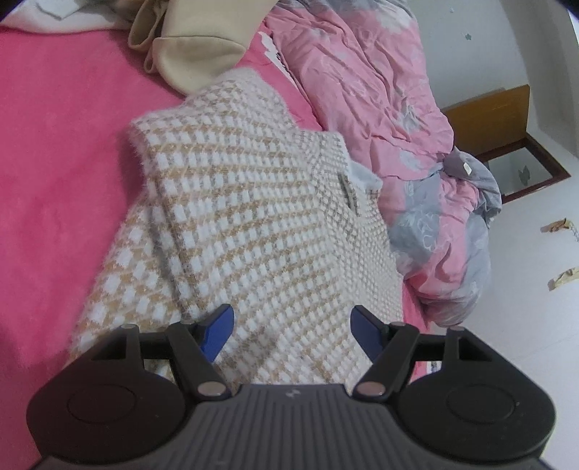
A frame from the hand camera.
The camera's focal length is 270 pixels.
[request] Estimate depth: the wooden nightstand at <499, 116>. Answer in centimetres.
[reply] 168.3 centimetres
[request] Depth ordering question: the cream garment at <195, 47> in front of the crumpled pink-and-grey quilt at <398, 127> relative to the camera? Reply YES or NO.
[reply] YES
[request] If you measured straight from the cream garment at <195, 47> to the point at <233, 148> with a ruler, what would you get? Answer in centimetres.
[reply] 10.8 centimetres
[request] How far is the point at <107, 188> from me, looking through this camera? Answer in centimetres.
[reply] 12.1 centimetres
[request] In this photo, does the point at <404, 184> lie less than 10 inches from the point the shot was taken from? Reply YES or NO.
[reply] NO
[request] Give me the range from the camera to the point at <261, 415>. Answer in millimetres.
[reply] 52 millimetres
